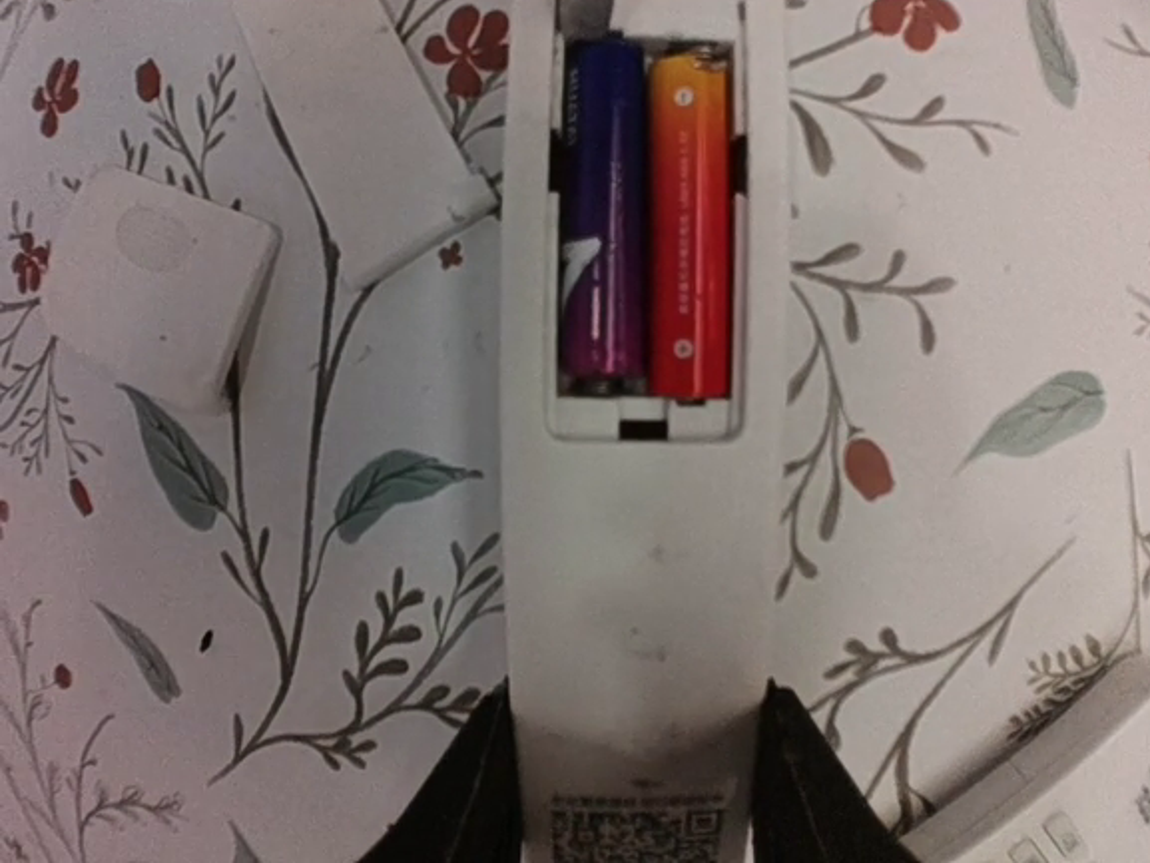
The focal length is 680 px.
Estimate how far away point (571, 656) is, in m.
0.082
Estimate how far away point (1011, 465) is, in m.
0.101
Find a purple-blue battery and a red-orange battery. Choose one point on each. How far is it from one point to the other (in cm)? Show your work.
Purple-blue battery: pixel (604, 226), depth ≈ 7.9 cm
Red-orange battery: pixel (692, 264), depth ≈ 8.0 cm
Gap in the image plane ≈ 1.1 cm
Depth gap = 8.0 − 7.9 = 0.1 cm
Straight-line distance = √(gap in the image plane² + depth gap²) = √(1.1² + 0.1²) = 1.1 cm
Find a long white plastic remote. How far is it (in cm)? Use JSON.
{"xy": [1123, 784], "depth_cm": 8.9}
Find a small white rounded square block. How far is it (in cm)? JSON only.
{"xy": [156, 276], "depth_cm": 9.6}
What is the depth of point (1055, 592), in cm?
10.2
